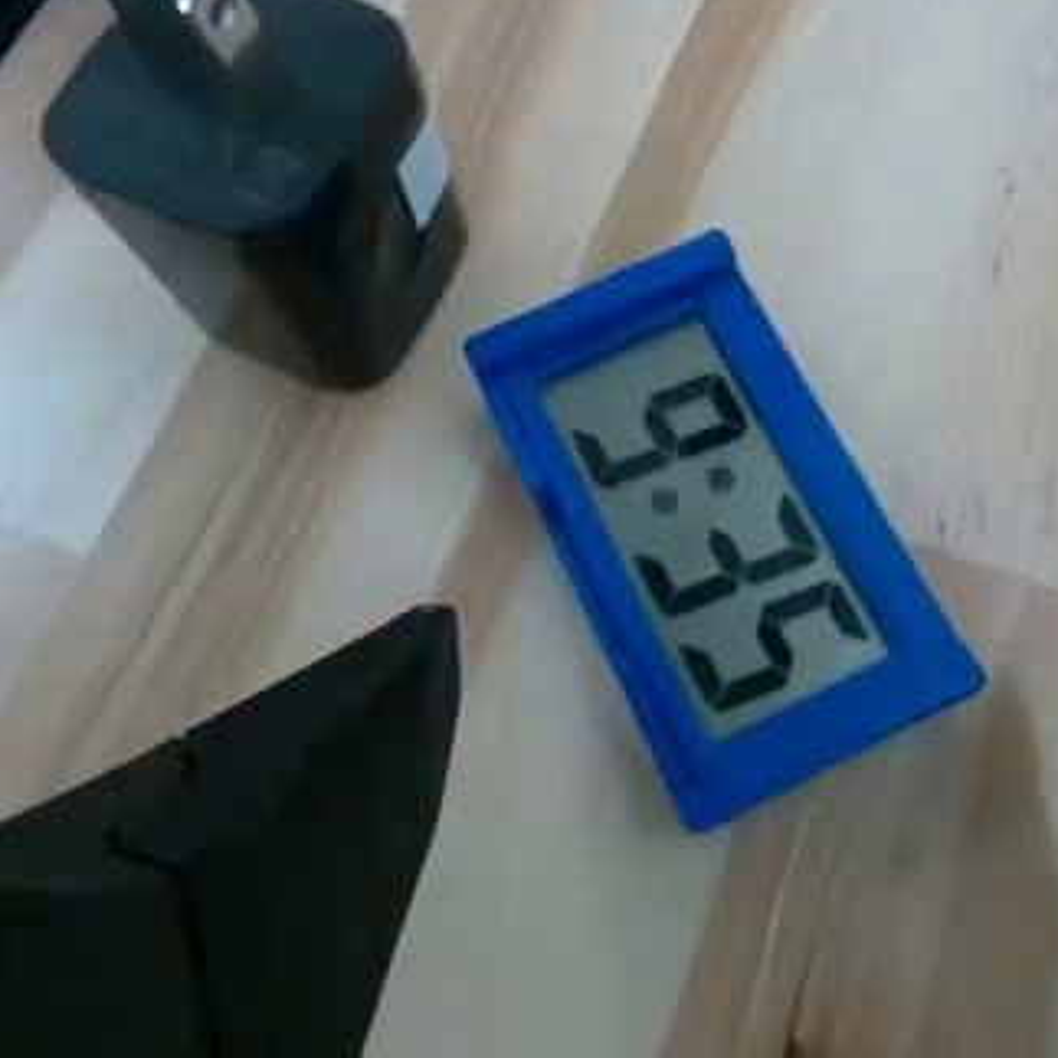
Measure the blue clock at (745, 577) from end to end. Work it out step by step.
Physical span ≈ 6.1 cm
Edge pixels: (595, 284), (840, 762)
Span in pixels = √((840 - 595)² + (762 - 284)²) = 537 px
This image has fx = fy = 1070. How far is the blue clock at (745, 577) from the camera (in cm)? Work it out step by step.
Distance from the camera = focal length × physical span / span in pixels = 1070 × 6.1 / 537 = 12.2 cm
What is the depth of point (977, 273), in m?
0.15
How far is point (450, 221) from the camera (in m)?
0.14
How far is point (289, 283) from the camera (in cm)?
11.6
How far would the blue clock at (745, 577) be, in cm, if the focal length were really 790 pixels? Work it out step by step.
Distance from the camera = focal length × physical span / span in pixels = 790 × 6.1 / 537 = 9.0 cm
